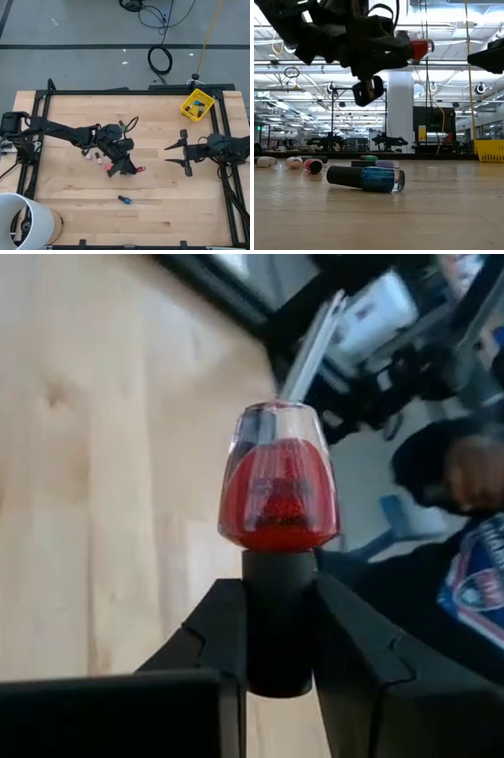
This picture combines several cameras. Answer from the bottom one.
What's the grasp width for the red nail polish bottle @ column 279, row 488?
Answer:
0.9 in
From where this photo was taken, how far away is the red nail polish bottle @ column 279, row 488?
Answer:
3.6 in
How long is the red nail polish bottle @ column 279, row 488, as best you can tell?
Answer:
1.3 in
